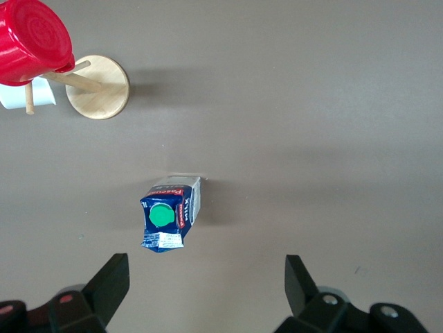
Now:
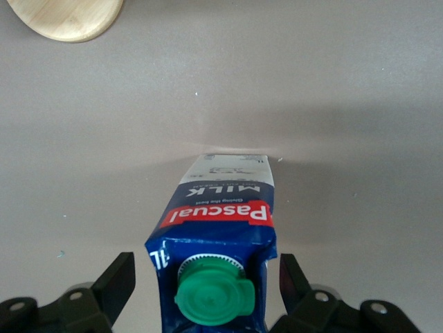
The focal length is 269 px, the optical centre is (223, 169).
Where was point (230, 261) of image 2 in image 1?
[166, 205]
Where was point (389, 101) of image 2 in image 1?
[259, 149]
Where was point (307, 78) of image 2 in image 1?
[218, 138]
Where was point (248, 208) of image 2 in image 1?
[175, 190]
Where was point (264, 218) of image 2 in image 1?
[179, 193]
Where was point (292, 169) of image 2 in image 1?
[213, 184]
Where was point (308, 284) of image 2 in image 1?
on the gripper
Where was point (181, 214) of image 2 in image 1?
[152, 193]
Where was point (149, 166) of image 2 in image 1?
[137, 183]
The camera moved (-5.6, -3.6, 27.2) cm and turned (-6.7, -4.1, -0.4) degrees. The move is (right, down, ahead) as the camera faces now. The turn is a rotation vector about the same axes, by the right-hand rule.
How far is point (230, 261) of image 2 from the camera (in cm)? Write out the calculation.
Match in image 1: (166, 205)
Lens distortion: small
Without the rotation = (166, 205) rotated by (6.7, 4.1, 0.4) degrees = (186, 173)
Parallax in y = 173 - 261 = -88 px
Pixels from centre = 173 - 169 = 4 px
Depth = (focal length × move down - pixels from centre × move ahead) / parallax = (269 × (-3.6) - 4 × 27.2) / (-88) = (-968.4 - 108.8) / (-88) = -1077.2 / (-88) = 12.2 cm
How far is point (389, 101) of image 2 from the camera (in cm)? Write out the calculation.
Match in image 1: (259, 149)
Lens distortion: small
Without the rotation = (259, 149) rotated by (6.7, 4.1, 0.4) degrees = (280, 117)
Parallax in x = 280 - 389 = -109 px
Pixels from centre = 280 - 223 = 57 px
Depth = (focal length × move right - pixels from centre × move ahead) / parallax = (269 × (-5.6) - 57 × 27.2) / (-109) = (-1506.4 - 1550.4) / (-109) = -3056.8 / (-109) = 28.0 cm
